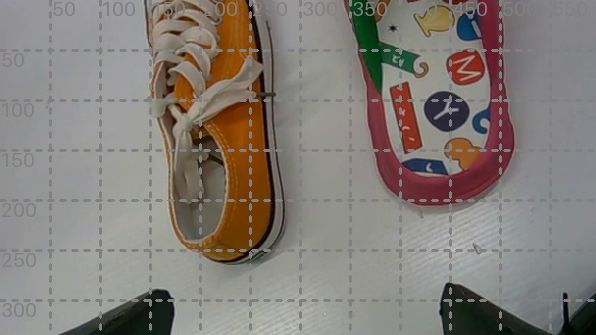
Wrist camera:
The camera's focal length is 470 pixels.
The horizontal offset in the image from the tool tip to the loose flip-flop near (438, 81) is 7.6 centimetres to the right.
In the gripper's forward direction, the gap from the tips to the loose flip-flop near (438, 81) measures 17.1 centimetres.
